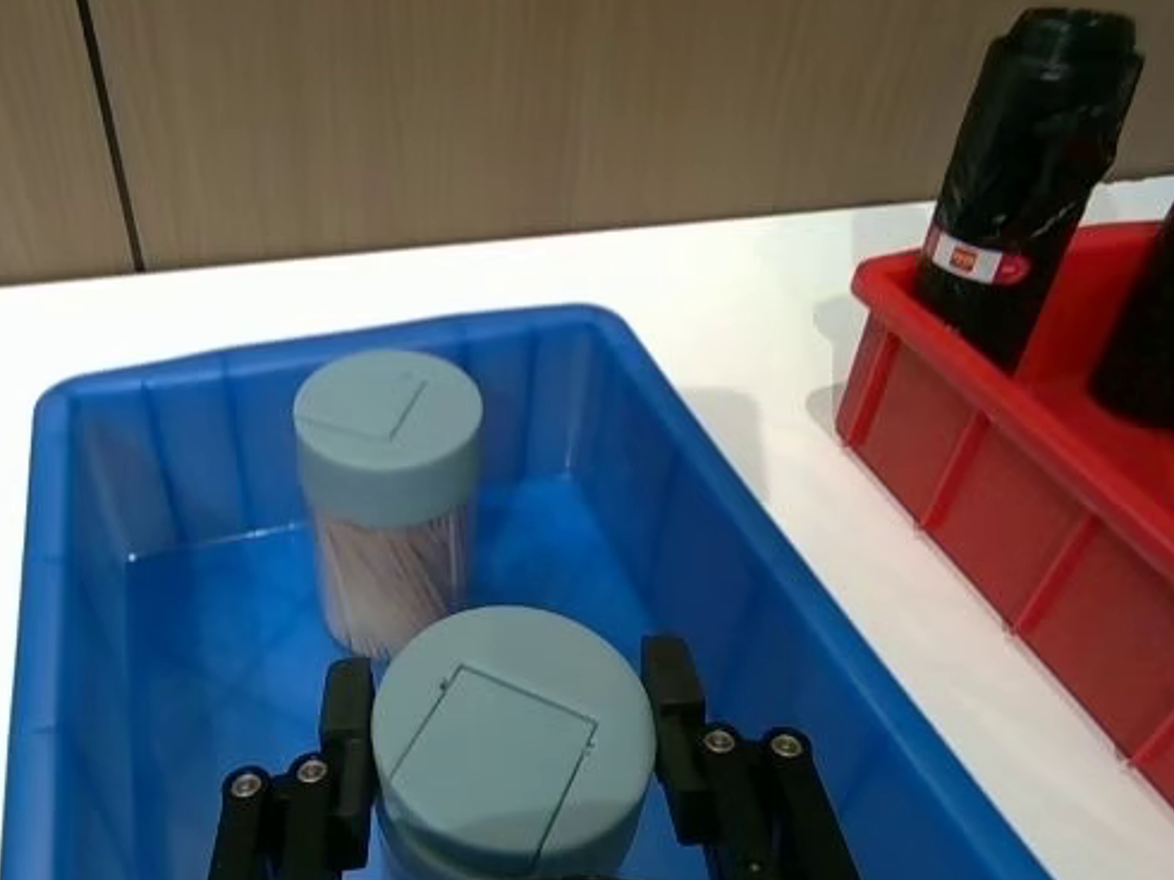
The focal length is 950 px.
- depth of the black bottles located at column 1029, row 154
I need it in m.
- ~0.272 m
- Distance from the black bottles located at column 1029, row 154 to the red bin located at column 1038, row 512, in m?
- ~0.106 m
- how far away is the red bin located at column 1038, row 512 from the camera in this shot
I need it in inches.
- ~11.0 in
